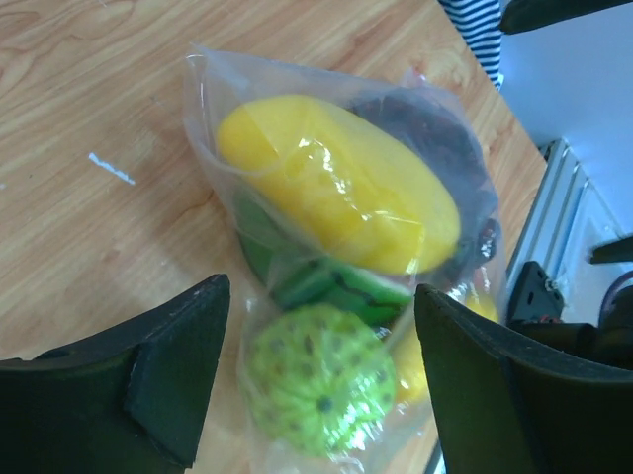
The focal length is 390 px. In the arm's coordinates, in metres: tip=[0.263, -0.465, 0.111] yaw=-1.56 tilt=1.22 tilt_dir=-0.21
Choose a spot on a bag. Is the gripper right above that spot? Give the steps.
Bag: pixel (326, 197)
Going straight down, the gripper lands at: (234, 309)
Offset right in the image ≈ 0.000 m
Offset up in the image ≈ 0.037 m
Image right, in the arm's axes = (cos(yaw), sin(yaw)) = (cos(-1.56), sin(-1.56)) = (0.011, -1.000)
Image up, in the arm's axes = (-sin(yaw), cos(yaw)) = (1.000, 0.011)
Move = offset right × image right + offset up × image up = 0.000 × (0.011, -1.000) + 0.037 × (1.000, 0.011) = (0.037, 0.000) m
New position = tip + move = (0.263, -0.465) + (0.037, 0.000) = (0.300, -0.465) m
Length of the move = √(0.037² + 0.000²) = 0.037 m
Lined up (within 0.02 m)? 0.037 ≥ 0.02, so no
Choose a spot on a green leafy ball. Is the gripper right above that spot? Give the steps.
Green leafy ball: pixel (315, 375)
Going straight down, the gripper lands at: (234, 309)
Offset right in the image ≈ 0.016 m
Offset up in the image ≈ -0.033 m
Image right, in the arm's axes = (cos(yaw), sin(yaw)) = (cos(-1.56), sin(-1.56)) = (0.011, -1.000)
Image up, in the arm's axes = (-sin(yaw), cos(yaw)) = (1.000, 0.011)
Move = offset right × image right + offset up × image up = 0.016 × (0.011, -1.000) + (-0.033) × (1.000, 0.011) = (-0.033, -0.016) m
New position = tip + move = (0.263, -0.465) + (-0.033, -0.016) = (0.230, -0.481) m
Length of the move = √((-0.033)² + (-0.016)²) = 0.037 m
Lined up (within 0.02 m)? 0.037 ≥ 0.02, so no
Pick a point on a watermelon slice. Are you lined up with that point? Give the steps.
Watermelon slice: pixel (336, 286)
Going straight down, the gripper lands at: (234, 309)
Offset right in the image ≈ 0.028 m
Offset up in the image ≈ 0.008 m
Image right, in the arm's axes = (cos(yaw), sin(yaw)) = (cos(-1.56), sin(-1.56)) = (0.011, -1.000)
Image up, in the arm's axes = (-sin(yaw), cos(yaw)) = (1.000, 0.011)
Move = offset right × image right + offset up × image up = 0.028 × (0.011, -1.000) + 0.008 × (1.000, 0.011) = (0.008, -0.028) m
New position = tip + move = (0.263, -0.465) + (0.008, -0.028) = (0.271, -0.493) m
Length of the move = √(0.008² + (-0.028)²) = 0.029 m
Lined up (within 0.02 m)? 0.029 ≥ 0.02, so no
